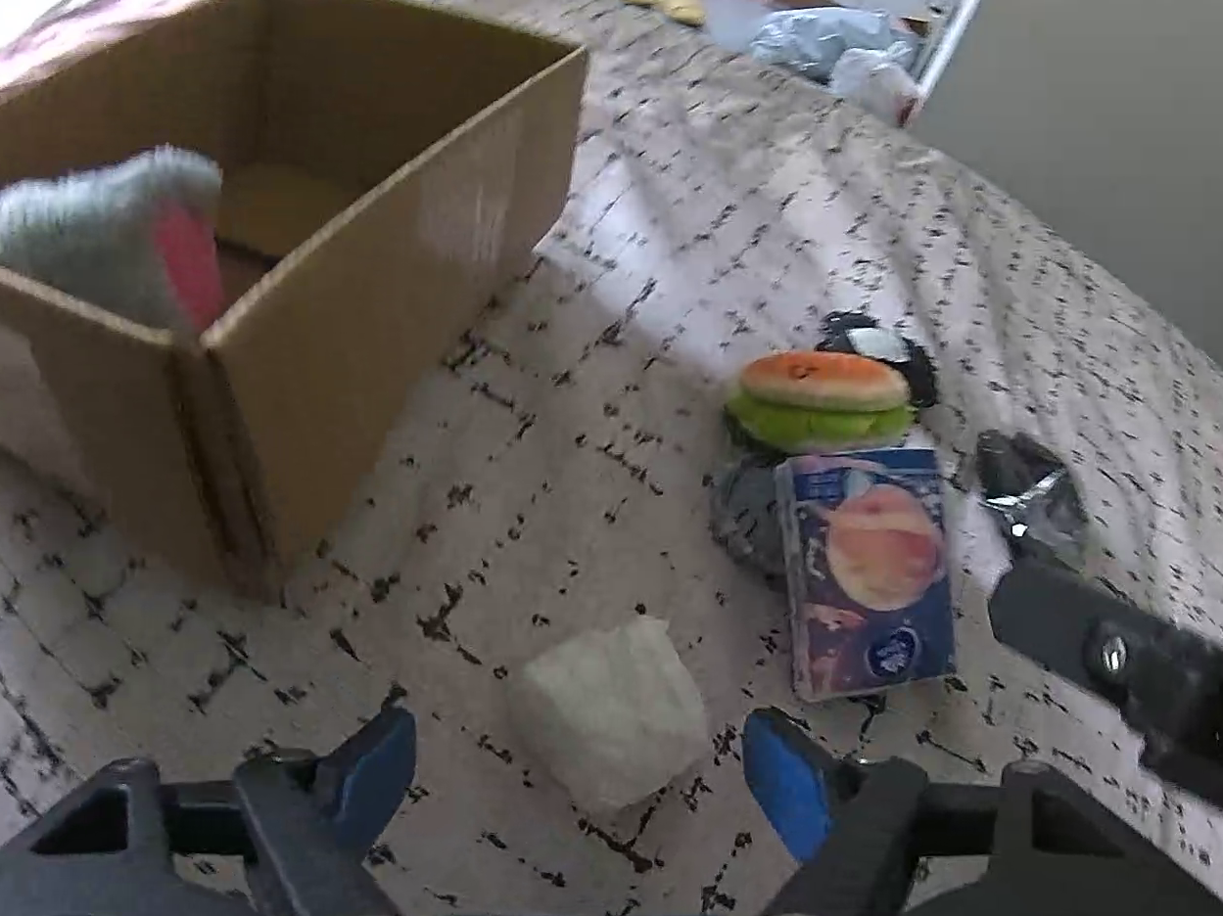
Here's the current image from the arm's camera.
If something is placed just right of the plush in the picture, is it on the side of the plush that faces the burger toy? yes
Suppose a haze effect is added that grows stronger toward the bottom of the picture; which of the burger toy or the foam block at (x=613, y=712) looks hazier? the foam block
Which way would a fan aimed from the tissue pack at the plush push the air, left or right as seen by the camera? left
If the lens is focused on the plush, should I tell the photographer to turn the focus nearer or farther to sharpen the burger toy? farther
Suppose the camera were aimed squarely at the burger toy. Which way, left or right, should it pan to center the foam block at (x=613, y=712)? left
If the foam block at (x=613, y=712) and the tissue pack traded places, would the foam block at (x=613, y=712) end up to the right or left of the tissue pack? right
